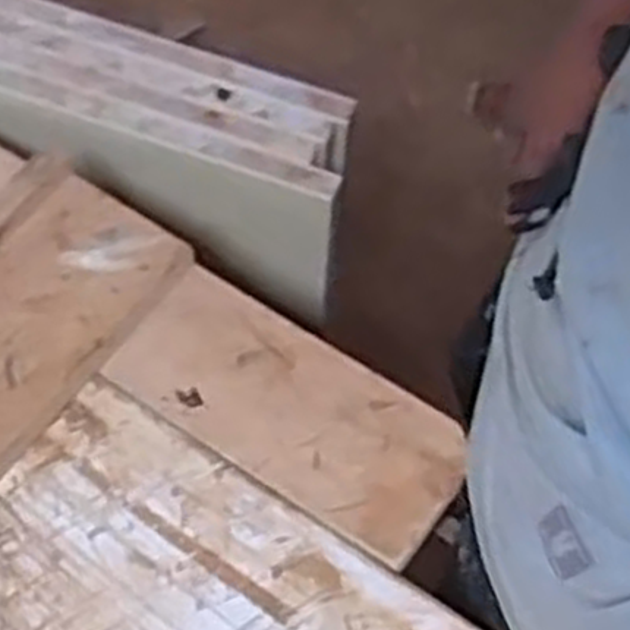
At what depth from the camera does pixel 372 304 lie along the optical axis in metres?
2.082

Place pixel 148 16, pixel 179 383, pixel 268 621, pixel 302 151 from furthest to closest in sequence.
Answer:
pixel 148 16, pixel 302 151, pixel 179 383, pixel 268 621

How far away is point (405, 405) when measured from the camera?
628mm

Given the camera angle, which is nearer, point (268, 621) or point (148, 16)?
point (268, 621)

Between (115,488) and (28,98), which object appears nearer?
(115,488)

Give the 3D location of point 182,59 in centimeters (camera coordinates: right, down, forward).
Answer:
(-8.4, -16.0, 74.9)

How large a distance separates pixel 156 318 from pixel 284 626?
0.634ft

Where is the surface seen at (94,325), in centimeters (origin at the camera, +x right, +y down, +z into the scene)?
(-12.0, 0.6, 63.0)

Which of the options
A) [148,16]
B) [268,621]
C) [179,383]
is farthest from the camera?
[148,16]

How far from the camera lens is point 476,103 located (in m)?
2.044

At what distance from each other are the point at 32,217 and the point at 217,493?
0.193 metres

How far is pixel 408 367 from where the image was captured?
2.068 m

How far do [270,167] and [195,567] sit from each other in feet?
0.843

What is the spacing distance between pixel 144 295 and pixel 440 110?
1496 millimetres

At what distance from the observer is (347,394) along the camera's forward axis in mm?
631

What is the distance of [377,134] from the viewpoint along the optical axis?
6.748 feet

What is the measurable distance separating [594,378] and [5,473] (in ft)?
1.039

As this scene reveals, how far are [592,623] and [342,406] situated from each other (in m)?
0.189

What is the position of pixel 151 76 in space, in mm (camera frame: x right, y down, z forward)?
(-103, -148, 743)

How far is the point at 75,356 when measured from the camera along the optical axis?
0.620 metres

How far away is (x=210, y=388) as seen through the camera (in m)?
0.634

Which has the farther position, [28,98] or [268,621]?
[28,98]

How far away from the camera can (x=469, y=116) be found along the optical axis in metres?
2.081
